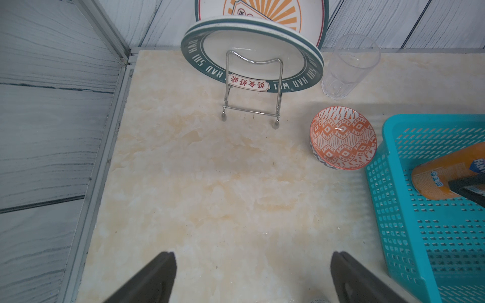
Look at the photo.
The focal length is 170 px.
If we only count the gripper's forward direction, how far is the orange-patterned bowl at column 342, row 137 from the fingertips? Roughly is fine. Say it as you would aloud.
Twenty-six centimetres
Does the orange-patterned bowl at column 342, row 137 lie left or right of the jaws?
Right
